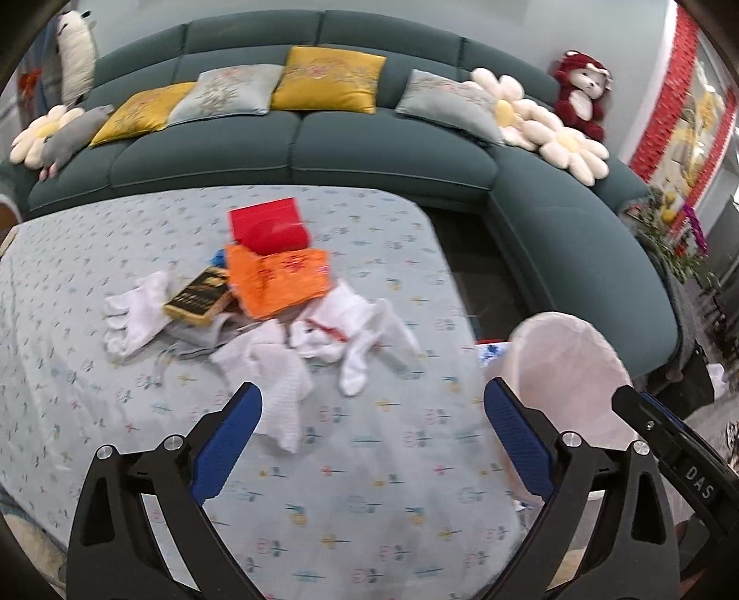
Between the spot at column 531, row 200 and the spot at column 367, row 430, the nearer to the camera turns out to be the spot at column 367, row 430.
Measured from the camera, the spot at column 533, row 472 is 6.5 centimetres away.
In this photo, of the spot at column 508, row 101 and the spot at column 177, row 162, the one closer to the camera is the spot at column 177, row 162.
The spot at column 382, row 497 has a depth from the camera of 19.1 centimetres.
Between the spot at column 382, row 497 and the spot at column 293, row 417, the distance is 10.0 centimetres.
The z-distance from the camera to the spot at column 293, row 417 is 20.0 centimetres.
